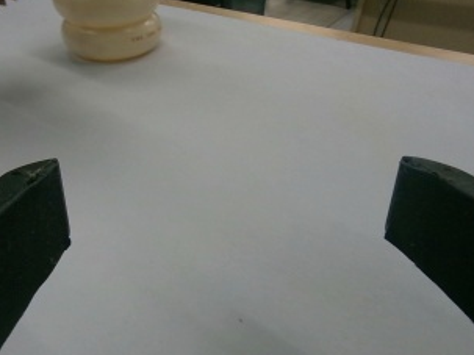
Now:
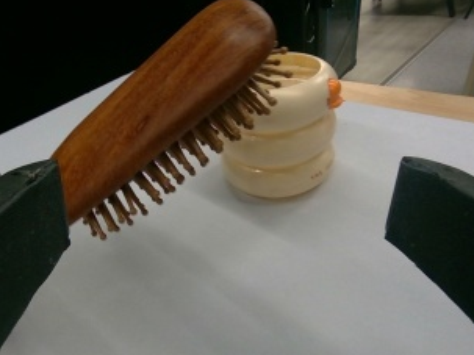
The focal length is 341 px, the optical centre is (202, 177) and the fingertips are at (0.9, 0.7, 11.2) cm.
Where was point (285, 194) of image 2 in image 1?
[112, 56]
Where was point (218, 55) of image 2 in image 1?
out of view
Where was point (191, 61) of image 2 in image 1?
out of view
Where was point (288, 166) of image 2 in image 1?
[112, 26]
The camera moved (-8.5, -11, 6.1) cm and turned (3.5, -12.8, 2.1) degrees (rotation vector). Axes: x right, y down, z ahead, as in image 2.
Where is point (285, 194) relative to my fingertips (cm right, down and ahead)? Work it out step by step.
Same point in image 1: (112, 56)
Lens distortion: small
Corrected for the turn = (112, 56) rotated by (-3.5, 12.8, -2.1) degrees = (187, 84)
Shift in y = 84 − 194 = -110 px
Pixels from centre = 84 − 177 = -93 px
Depth = (focal length × move down − pixels from centre × move ahead) ÷ shift = (341 × (-11) − (-93) × 6.1) ÷ (-110) = (-3751 − (-567.3)) ÷ (-110) = -3183.7 ÷ (-110) = 28.9 cm
Right of the camera = (x − centre x) × depth ÷ focal length = (285 − 202) × 28.9 ÷ 341 = 7.0 cm
Down from the camera = (y − centre y) × depth ÷ focal length = (194 − 177) × 28.9 ÷ 341 = 1.4 cm
From the fingertips = (right, down, depth) − fingertips = (7.0, 1.4, 28.9) − (0.9, 0.7, 11.2) = (6.1, 0.7, 17.7) cm
Would the fingertips close on that exact spot? no
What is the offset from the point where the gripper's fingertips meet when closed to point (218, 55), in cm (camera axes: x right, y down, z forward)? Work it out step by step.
Same point in image 1: out of view, so can't triangulate
Estimated depth ≈ 11.6 cm
Right of the camera = (x − centre x) × depth ÷ focal length = (218 − 202) × 11.6 ÷ 341 = 0.5 cm
Down from the camera = (y − centre y) × depth ÷ focal length = (55 − 177) × 11.6 ÷ 341 = -4.2 cm
From the fingertips = (right, down, depth) − fingertips = (0.5, -4.2, 11.6) − (0.9, 0.7, 11.2) = (-0.4, -4.9, 0.4) cm
Would the fingertips close on that exact spot? no
